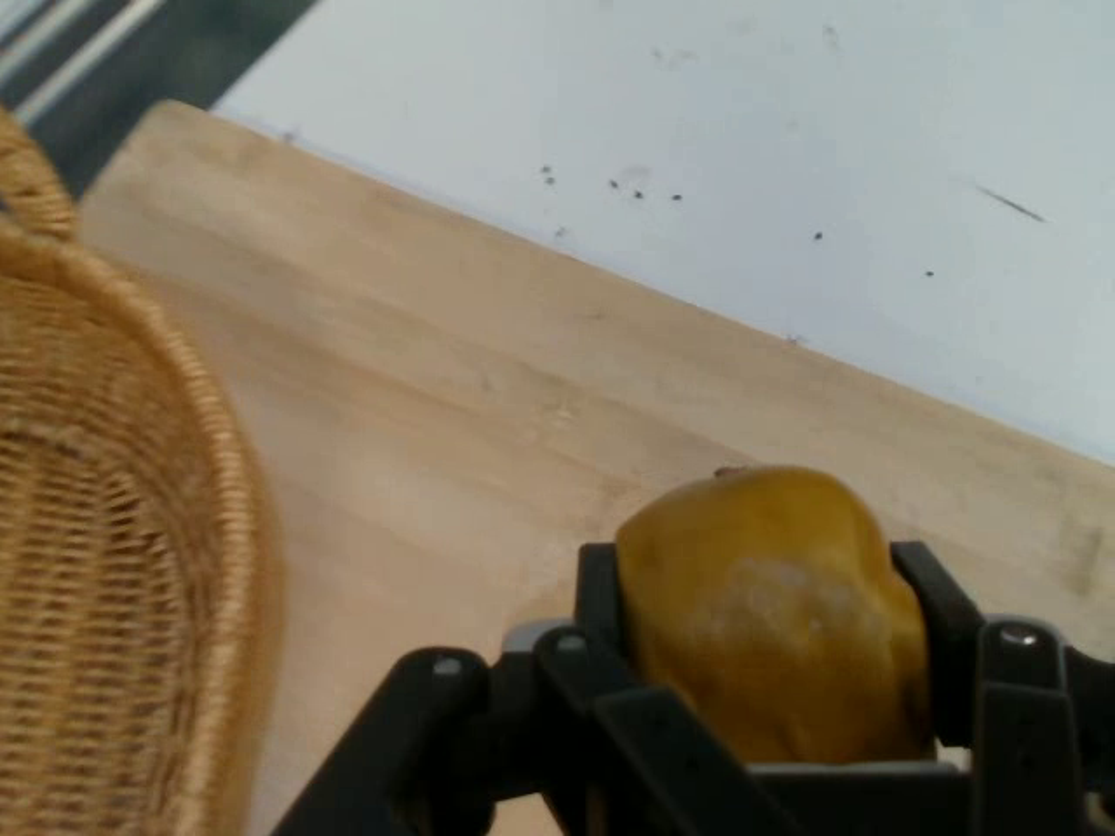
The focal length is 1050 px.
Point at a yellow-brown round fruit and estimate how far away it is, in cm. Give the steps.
Position in the image: (767, 610)
Edge pixels: (629, 624), (921, 608)
Apparent size = sqrt((921 - 629)^2 + (624 - 608)^2) = 292 px
Actual size: about 4.1 cm
Distance = focal length * actual size / apparent size = 1050 * 4.1 / 292 = 14.7 cm
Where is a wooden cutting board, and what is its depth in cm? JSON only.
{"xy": [438, 401], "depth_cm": 37.0}
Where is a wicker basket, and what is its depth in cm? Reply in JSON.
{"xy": [105, 525], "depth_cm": 34.7}
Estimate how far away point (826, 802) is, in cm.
10.8
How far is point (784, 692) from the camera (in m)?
0.140
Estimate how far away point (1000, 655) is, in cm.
13.1
